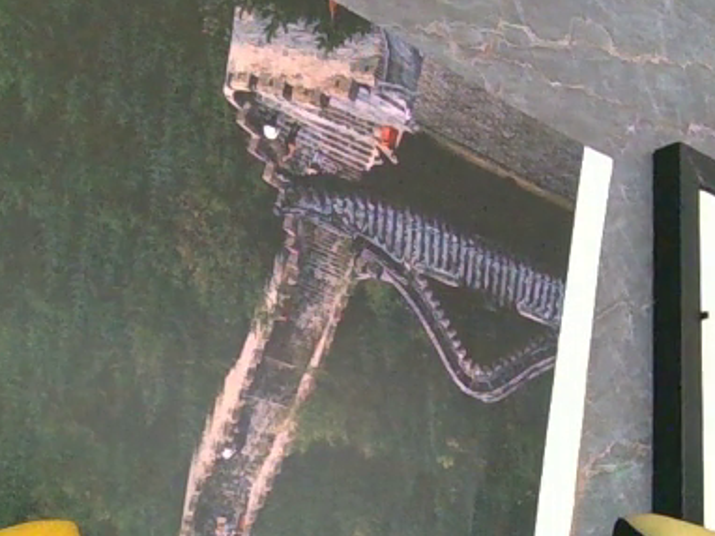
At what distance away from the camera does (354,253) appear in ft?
0.861

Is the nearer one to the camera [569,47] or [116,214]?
[116,214]

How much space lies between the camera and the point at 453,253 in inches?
11.33

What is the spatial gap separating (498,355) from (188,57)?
15.9cm

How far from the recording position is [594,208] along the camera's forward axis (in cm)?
33.7

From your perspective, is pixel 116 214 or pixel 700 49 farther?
pixel 700 49

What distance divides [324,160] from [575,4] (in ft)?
0.593

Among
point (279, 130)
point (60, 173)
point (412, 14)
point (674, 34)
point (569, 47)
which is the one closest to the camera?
point (60, 173)

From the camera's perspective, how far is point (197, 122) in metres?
0.240

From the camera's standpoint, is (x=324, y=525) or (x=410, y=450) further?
(x=410, y=450)

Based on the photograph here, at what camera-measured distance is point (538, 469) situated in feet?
0.944

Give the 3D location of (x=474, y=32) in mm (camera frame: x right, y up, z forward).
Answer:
(51, 102, 322)

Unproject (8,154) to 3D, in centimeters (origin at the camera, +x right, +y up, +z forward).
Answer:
(-9.9, 3.2, 20.6)

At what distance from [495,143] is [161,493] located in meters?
0.193

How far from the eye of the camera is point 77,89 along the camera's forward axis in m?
0.220

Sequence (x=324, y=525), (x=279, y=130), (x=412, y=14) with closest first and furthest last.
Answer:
1. (x=324, y=525)
2. (x=279, y=130)
3. (x=412, y=14)

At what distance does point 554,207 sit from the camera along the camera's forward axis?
0.324m

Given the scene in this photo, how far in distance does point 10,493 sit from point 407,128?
0.187 meters

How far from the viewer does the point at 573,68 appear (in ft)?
1.164

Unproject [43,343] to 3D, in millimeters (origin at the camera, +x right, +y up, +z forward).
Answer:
(-87, -21, 200)

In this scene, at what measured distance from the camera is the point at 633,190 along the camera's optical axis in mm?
360

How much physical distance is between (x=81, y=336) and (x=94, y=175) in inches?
1.91
